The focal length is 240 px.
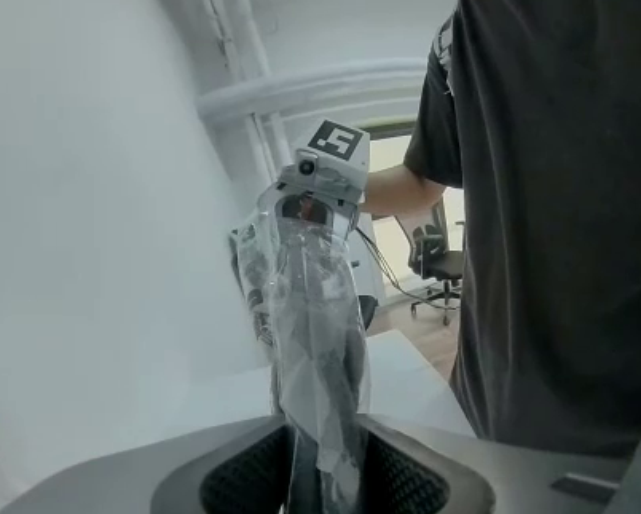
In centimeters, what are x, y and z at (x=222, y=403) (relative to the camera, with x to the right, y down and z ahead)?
(-22.9, 33.2, 46.8)

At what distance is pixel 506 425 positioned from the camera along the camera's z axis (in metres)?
0.162

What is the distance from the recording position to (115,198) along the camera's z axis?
19.28 inches

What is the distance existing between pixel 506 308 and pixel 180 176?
1181mm

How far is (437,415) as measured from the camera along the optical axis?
0.313 metres

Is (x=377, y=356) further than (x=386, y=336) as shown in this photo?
No

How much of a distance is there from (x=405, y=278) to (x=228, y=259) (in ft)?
6.406

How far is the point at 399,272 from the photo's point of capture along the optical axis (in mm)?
2618

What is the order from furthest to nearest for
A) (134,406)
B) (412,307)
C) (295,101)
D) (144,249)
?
(412,307) > (295,101) > (144,249) > (134,406)

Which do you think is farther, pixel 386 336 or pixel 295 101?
pixel 295 101

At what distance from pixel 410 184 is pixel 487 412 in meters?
0.344

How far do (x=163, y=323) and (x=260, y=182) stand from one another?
1.894 metres

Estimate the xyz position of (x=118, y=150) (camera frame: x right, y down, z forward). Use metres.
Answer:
(-0.547, -0.313, 0.537)

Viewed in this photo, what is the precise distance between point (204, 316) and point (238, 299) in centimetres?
49.7

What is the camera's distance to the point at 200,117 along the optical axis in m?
1.577

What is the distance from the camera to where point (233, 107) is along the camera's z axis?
165.4 centimetres

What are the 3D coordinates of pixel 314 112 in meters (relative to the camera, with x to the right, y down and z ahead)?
(-0.047, -1.293, 2.044)

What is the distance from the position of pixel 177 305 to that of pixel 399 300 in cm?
218.7

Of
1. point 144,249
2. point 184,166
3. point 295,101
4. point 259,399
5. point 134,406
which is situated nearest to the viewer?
point 134,406

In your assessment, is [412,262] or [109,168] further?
[412,262]

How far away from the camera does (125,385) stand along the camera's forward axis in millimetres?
338

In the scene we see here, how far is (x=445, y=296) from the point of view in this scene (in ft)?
6.366

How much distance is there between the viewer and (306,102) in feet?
6.035
